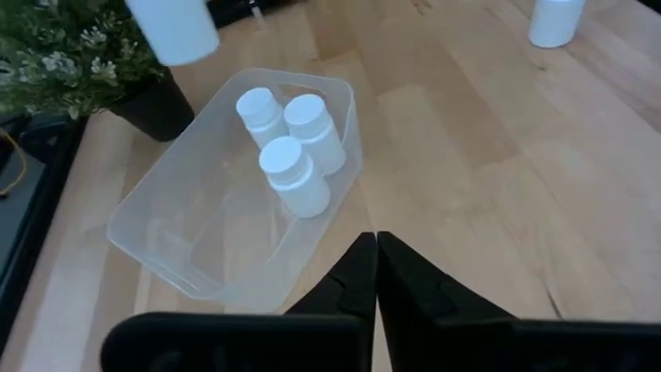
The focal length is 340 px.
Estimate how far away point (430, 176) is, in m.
0.295
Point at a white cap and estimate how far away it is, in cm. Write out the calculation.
Position in the image: (258, 106)
Endpoints: (242, 117), (273, 97)
Size in pixels = √((273 − 242)² + (117 − 97)²) = 37 px
Actual size ≈ 3.4 cm
Distance = focal length × actual size ÷ size in pixels = 340 × 3.4 ÷ 37 = 31.2 cm
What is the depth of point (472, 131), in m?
0.308
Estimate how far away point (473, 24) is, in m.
0.390
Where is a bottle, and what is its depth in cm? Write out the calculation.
Position in the image: (308, 119)
Endpoints: (297, 97), (334, 172)
Size in pixels = √((334 − 297)² + (172 − 97)²) = 84 px
Actual size ≈ 7.3 cm
Distance = focal length × actual size ÷ size in pixels = 340 × 7.3 ÷ 84 = 29.5 cm
